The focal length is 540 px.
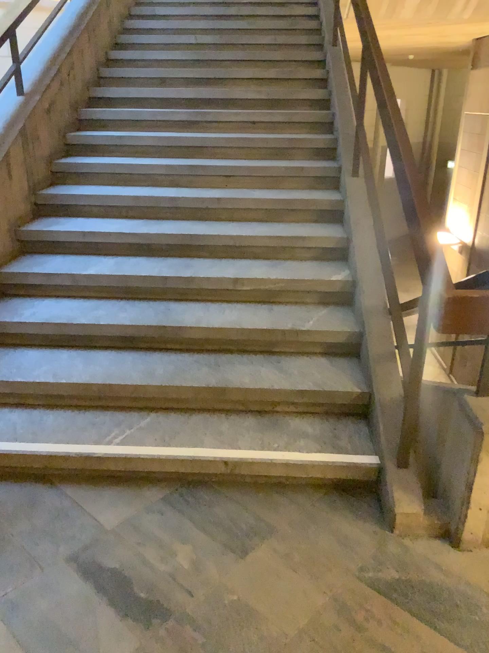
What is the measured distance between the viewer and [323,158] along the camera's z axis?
3.82m

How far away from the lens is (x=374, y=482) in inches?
86.7

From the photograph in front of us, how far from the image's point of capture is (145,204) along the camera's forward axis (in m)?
3.41

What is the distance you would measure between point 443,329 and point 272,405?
105 cm

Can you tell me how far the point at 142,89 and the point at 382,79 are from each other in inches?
98.8

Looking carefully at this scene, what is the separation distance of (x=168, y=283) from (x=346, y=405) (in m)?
1.17

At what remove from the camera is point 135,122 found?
13.6 feet

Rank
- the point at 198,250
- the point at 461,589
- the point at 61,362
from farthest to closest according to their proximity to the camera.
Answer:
1. the point at 198,250
2. the point at 61,362
3. the point at 461,589

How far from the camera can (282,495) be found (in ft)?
7.12

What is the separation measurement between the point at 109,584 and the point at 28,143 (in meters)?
2.61

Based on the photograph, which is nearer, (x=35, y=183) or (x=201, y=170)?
(x=35, y=183)

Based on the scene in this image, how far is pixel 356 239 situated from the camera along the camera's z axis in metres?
2.88

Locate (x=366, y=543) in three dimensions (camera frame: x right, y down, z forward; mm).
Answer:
(443, 803, 1941)

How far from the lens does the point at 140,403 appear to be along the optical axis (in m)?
2.47

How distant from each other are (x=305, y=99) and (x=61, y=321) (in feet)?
8.88

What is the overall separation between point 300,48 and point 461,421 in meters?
3.81

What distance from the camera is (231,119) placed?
4191mm

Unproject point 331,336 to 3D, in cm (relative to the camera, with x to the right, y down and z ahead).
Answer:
(43, 8, 264)

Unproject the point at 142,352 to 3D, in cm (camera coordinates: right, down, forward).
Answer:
(-50, 16, 267)

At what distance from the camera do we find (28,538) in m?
1.95

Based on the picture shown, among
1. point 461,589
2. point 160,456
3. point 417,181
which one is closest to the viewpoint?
point 461,589

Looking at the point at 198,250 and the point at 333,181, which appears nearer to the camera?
the point at 198,250
